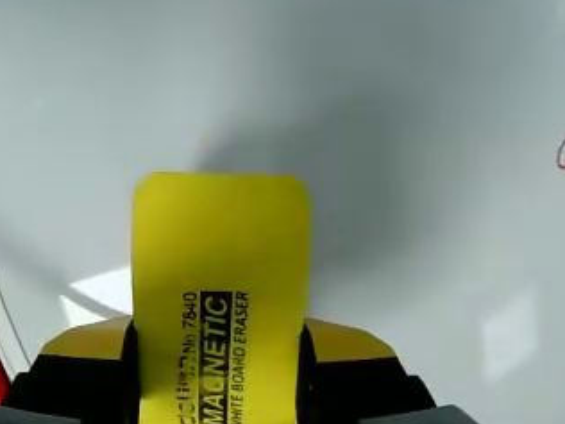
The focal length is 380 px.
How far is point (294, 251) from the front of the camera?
0.097 meters

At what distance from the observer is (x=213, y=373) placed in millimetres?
92

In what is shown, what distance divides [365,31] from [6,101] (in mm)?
184

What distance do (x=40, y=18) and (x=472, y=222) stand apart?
9.79 inches

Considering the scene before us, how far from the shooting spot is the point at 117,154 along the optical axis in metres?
0.153

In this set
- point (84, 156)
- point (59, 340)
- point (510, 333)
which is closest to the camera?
point (59, 340)

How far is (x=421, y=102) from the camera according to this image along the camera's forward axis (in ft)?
0.577

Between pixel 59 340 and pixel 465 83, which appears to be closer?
pixel 59 340

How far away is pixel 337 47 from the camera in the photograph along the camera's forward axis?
168 mm

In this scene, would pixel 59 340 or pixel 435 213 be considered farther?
pixel 435 213

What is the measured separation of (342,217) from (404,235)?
34 mm

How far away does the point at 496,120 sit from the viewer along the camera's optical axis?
0.605 feet

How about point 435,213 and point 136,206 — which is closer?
point 136,206

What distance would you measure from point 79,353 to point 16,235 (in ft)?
0.352

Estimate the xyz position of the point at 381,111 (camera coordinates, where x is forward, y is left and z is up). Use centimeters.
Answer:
(17.2, -4.9, 4.6)

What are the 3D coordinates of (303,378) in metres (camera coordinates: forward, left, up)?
(0.091, -0.007, -0.043)

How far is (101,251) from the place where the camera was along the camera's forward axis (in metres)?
0.154

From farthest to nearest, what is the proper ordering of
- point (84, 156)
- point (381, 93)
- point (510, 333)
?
point (510, 333) > point (381, 93) > point (84, 156)

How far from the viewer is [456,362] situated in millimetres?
186

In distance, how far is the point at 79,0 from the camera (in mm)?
146

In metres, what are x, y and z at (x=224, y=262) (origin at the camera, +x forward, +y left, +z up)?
(0.092, 0.014, -0.013)

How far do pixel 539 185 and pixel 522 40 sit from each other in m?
0.091

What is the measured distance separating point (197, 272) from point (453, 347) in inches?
6.38
